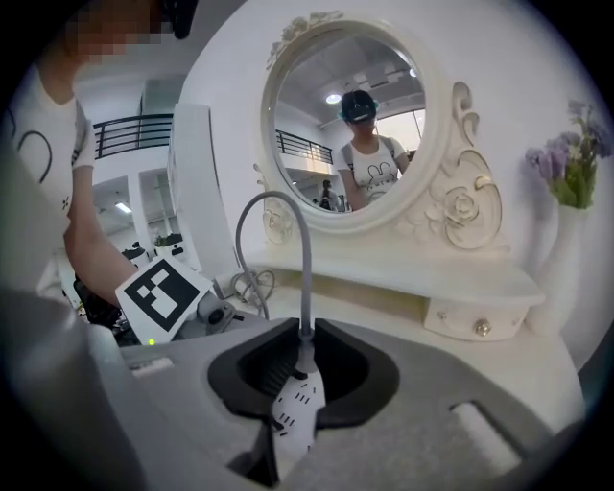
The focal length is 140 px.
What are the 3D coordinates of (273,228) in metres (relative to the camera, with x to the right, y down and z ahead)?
(-0.129, -0.062, 0.518)

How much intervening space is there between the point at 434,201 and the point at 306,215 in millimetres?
308

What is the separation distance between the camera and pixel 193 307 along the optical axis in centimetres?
10.8

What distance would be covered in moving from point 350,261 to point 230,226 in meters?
0.878

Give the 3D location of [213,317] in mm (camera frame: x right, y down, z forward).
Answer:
(-94, 72, 119)

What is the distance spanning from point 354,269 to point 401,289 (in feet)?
0.308

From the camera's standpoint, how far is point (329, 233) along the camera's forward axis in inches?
15.05

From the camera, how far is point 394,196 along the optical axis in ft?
0.826

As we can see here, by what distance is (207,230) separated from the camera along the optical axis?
81.4cm

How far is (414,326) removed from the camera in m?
0.201

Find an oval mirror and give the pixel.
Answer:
(350, 124)

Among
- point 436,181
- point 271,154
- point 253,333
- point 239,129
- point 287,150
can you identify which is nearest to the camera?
point 253,333

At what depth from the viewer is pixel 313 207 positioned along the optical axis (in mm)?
417

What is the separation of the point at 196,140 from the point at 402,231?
1.242m

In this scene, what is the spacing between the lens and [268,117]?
39.9 cm

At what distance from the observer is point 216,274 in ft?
2.793

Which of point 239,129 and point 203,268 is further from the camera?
point 203,268

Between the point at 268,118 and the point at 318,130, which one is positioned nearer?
the point at 268,118
